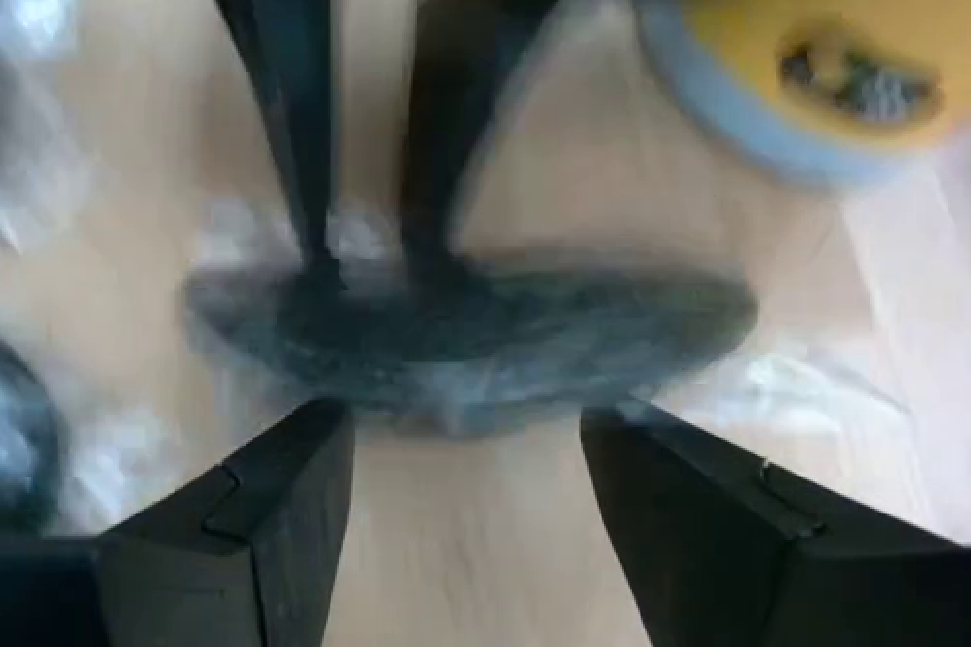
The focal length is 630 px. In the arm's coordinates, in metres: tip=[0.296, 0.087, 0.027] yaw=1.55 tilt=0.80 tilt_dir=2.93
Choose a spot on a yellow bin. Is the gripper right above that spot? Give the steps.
Yellow bin: at (841, 57)
Spot straight below the gripper: (421, 448)
Gap right in the picture ≈ 0.105 m
Gap up in the picture ≈ 0.098 m
Picture right, in the arm's axes = (cos(yaw), sin(yaw)) = (cos(1.55), sin(1.55)) = (0.021, 1.000)
Picture up, in the arm's axes = (-sin(yaw), cos(yaw)) = (-1.000, 0.021)
Move = gap right × picture right + gap up × picture up = 0.105 × (0.021, 1.000) + 0.098 × (-1.000, 0.021) = (-0.096, 0.107) m
New position = tip + move = (0.296, 0.087) + (-0.096, 0.107) = (0.200, 0.194) m
Distance to move = √((-0.096)² + 0.107²) = 0.144 m
Lined up (within 0.02 m)? 0.144 ≥ 0.02, so no
